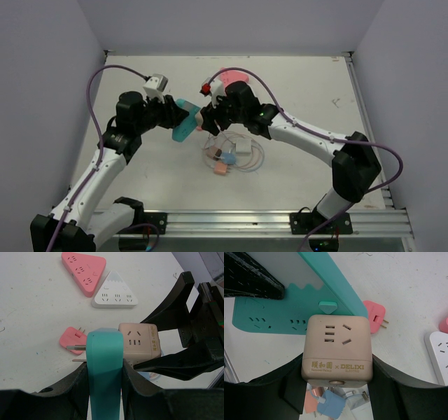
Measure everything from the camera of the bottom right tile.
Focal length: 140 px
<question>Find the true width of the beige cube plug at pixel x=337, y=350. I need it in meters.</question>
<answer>About 0.055 meters.</answer>
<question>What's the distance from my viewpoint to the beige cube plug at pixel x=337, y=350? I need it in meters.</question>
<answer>About 0.108 meters.</answer>
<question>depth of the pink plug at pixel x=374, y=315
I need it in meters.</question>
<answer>About 0.293 meters.</answer>
